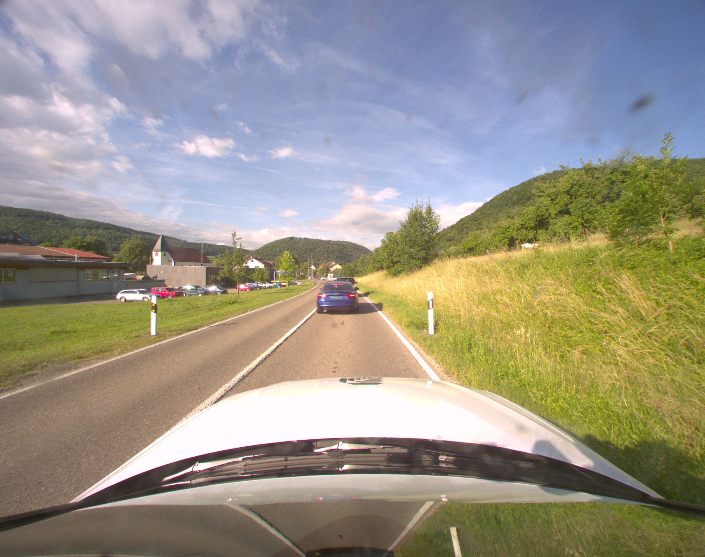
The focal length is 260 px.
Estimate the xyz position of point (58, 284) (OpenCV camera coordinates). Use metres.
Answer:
(-39.71, 0.97, 34.98)

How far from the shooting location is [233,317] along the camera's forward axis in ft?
34.9

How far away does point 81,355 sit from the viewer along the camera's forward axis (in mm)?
5385

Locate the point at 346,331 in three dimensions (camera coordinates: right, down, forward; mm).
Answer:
(-317, 1539, 7526)

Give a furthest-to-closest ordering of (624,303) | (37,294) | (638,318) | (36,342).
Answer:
(37,294) > (36,342) > (624,303) > (638,318)

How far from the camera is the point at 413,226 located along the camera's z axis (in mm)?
26513

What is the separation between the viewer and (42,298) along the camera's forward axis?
33388mm

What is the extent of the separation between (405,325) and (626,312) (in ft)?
15.2

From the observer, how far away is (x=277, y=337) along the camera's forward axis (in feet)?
22.3

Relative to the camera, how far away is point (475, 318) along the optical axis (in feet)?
21.5

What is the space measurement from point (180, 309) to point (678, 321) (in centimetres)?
2078

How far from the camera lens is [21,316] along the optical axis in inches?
689

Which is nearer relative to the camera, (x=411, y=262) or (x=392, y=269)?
(x=411, y=262)

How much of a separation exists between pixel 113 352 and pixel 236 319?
4.28 metres

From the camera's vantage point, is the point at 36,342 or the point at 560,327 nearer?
the point at 560,327

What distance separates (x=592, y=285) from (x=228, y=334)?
9.58 metres

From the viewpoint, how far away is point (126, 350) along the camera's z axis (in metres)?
5.90

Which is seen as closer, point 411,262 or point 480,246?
point 411,262

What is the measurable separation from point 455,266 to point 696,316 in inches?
530

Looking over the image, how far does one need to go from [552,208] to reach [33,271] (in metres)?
57.7

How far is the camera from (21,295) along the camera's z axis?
31.4 m

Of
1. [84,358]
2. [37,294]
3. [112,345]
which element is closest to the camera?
[84,358]

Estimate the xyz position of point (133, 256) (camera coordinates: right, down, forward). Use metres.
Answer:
(-62.33, -5.65, 73.40)
